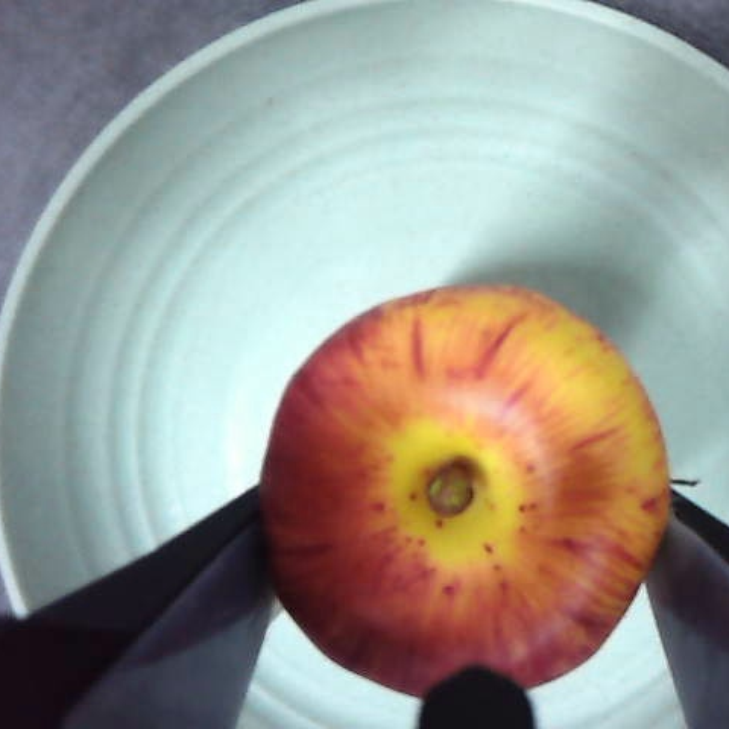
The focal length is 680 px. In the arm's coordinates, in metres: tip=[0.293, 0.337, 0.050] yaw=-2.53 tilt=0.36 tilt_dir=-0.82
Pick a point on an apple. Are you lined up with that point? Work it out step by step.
Apple: at (462, 486)
Going straight down, the gripper lands at: (465, 494)
Offset right in the picture ≈ 0.001 m
Offset up in the picture ≈ 0.009 m
Picture right, in the arm's axes = (cos(yaw), sin(yaw)) = (cos(-2.53), sin(-2.53)) = (-0.819, -0.574)
Picture up, in the arm's axes = (-sin(yaw), cos(yaw)) = (0.574, -0.819)
Move = offset right × picture right + offset up × picture up = 0.001 × (-0.819, -0.574) + 0.009 × (0.574, -0.819) = (0.004, -0.008) m
New position = tip + move = (0.293, 0.337) + (0.004, -0.008) = (0.297, 0.329) m
Distance to move = √(0.004² + (-0.008)²) = 0.009 m
Lined up (within 0.02 m)? 0.009 < 0.02, so yes
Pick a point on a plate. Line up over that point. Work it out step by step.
Plate: at (166, 228)
Going straight down, the gripper lands at: (465, 494)
Offset right in the picture ≈ -0.070 m
Offset up in the picture ≈ 0.055 m
Picture right, in the arm's axes = (cos(yaw), sin(yaw)) = (cos(-2.53), sin(-2.53)) = (-0.819, -0.574)
Picture up, in the arm's axes = (-sin(yaw), cos(yaw)) = (0.574, -0.819)
Move = offset right × picture right + offset up × picture up = -0.070 × (-0.819, -0.574) + 0.055 × (0.574, -0.819) = (0.089, -0.005) m
New position = tip + move = (0.293, 0.337) + (0.089, -0.005) = (0.382, 0.332) m
Distance to move = √(0.089² + (-0.005)²) = 0.089 m
Already lined up (within 0.02 m)? 0.089 ≥ 0.02, so no
